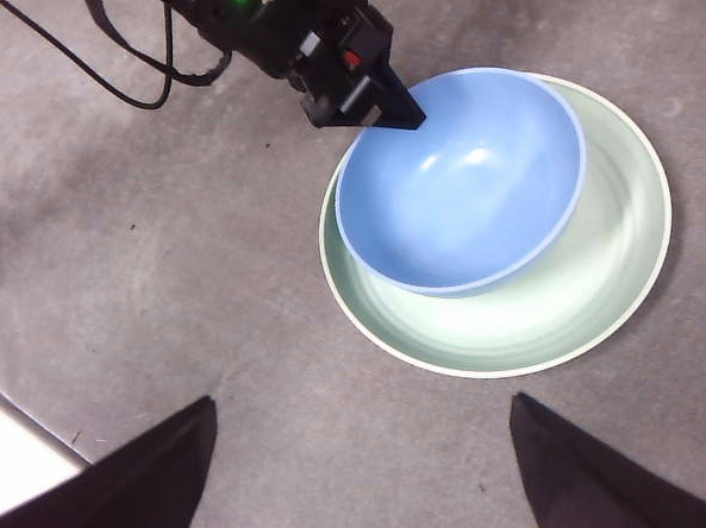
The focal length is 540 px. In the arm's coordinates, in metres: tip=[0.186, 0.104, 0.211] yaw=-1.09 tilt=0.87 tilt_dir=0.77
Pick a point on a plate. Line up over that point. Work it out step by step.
Plate: pixel (592, 274)
Going straight down, the gripper lands at: (472, 489)
Offset right in the picture: about 0.078 m
Offset up in the picture: about 0.114 m
Picture right, in the arm's axes = (cos(yaw), sin(yaw)) = (cos(-1.09), sin(-1.09)) = (0.462, -0.887)
Picture up, in the arm's axes = (-sin(yaw), cos(yaw)) = (0.887, 0.462)
Move = offset right * picture right + offset up * picture up = 0.078 * (0.462, -0.887) + 0.114 * (0.887, 0.462) = (0.137, -0.017) m
Goal = tip + move = (0.186, 0.104) + (0.137, -0.017) = (0.323, 0.087) m
Distance to move = sqrt(0.137^2 + (-0.017)^2) = 0.138 m
Lined up before moving (within 0.02 m)? 0.138 >= 0.02, so no
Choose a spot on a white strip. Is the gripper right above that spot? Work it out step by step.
White strip: pixel (8, 476)
Going straight down, the gripper lands at: (472, 489)
Offset right in the picture: about -0.308 m
Offset up in the picture: about 0.011 m
Picture right, in the arm's axes = (cos(yaw), sin(yaw)) = (cos(-1.09), sin(-1.09)) = (0.462, -0.887)
Picture up, in the arm's axes = (-sin(yaw), cos(yaw)) = (0.887, 0.462)
Move = offset right * picture right + offset up * picture up = -0.308 * (0.462, -0.887) + 0.011 * (0.887, 0.462) = (-0.133, 0.278) m
Goal = tip + move = (0.186, 0.104) + (-0.133, 0.278) = (0.053, 0.382) m
Distance to move = sqrt((-0.133)^2 + 0.278^2) = 0.308 m
Lined up (within 0.02 m)? 0.308 >= 0.02, so no
